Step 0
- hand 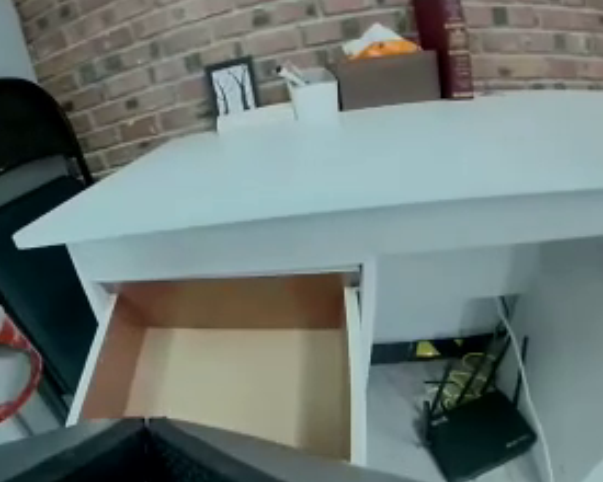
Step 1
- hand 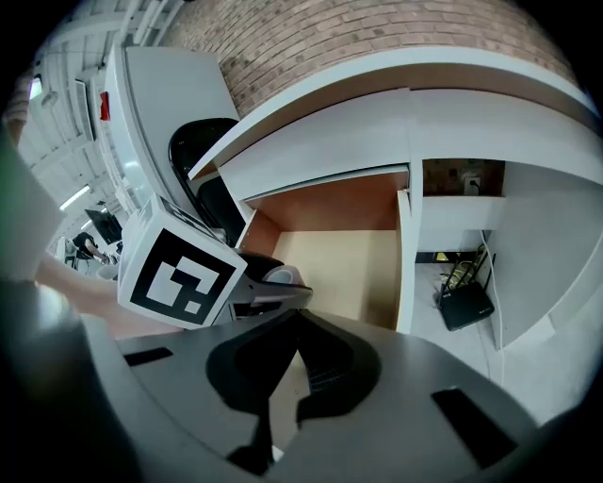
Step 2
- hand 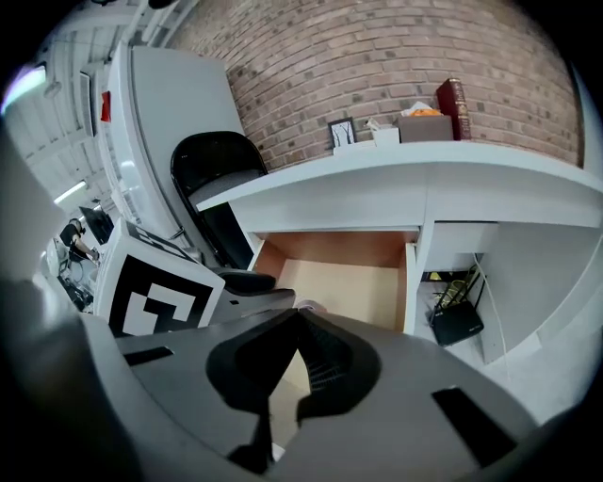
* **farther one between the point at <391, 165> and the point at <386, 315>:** The point at <386, 315>
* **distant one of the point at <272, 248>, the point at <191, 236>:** The point at <191, 236>
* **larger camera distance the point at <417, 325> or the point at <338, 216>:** The point at <417, 325>
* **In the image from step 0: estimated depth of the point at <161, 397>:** 0.380 meters
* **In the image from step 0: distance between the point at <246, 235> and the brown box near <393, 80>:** 0.522 meters
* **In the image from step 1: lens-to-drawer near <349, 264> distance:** 0.249 meters
